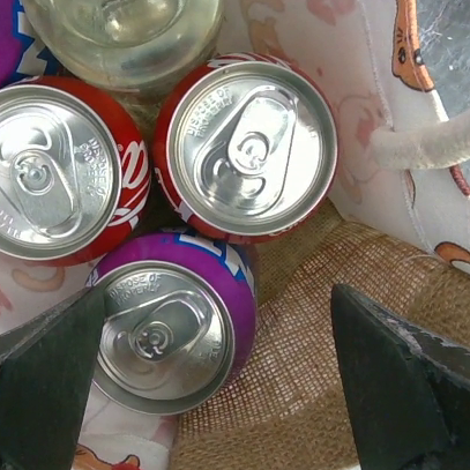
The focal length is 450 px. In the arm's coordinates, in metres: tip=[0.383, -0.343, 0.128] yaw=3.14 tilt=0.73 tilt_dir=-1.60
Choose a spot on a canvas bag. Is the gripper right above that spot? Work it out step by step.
Canvas bag: pixel (327, 14)
Where the gripper would land: (213, 290)
Error right in the picture ~ 0.034 m
Error up in the picture ~ 0.085 m
Picture right, in the arm's axes = (cos(yaw), sin(yaw)) = (cos(3.14), sin(3.14)) = (-1.000, 0.002)
Picture up, in the arm's axes = (-sin(yaw), cos(yaw)) = (-0.002, -1.000)
Move = error right * picture right + error up * picture up = 0.034 * (-1.000, 0.002) + 0.085 * (-0.002, -1.000) = (-0.034, -0.085) m
Target = tip + move = (0.383, -0.343) + (-0.034, -0.085) = (0.349, -0.428) m
Distance to move = sqrt((-0.034)**2 + (-0.085)**2) = 0.092 m
Lined up (within 0.02 m)? 0.092 >= 0.02, so no
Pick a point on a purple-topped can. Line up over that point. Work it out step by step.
Purple-topped can: pixel (179, 288)
Where the gripper would land: (213, 290)
Error right in the picture ~ -0.011 m
Error up in the picture ~ 0.002 m
Picture right, in the arm's axes = (cos(yaw), sin(yaw)) = (cos(3.14), sin(3.14)) = (-1.000, 0.002)
Picture up, in the arm's axes = (-sin(yaw), cos(yaw)) = (-0.002, -1.000)
Move = error right * picture right + error up * picture up = -0.011 * (-1.000, 0.002) + 0.002 * (-0.002, -1.000) = (0.011, -0.002) m
Target = tip + move = (0.383, -0.343) + (0.011, -0.002) = (0.394, -0.345) m
Distance to move = sqrt(0.011**2 + (-0.002)**2) = 0.011 m
Lined up to begin with (within 0.02 m)? 0.011 < 0.02, so yes
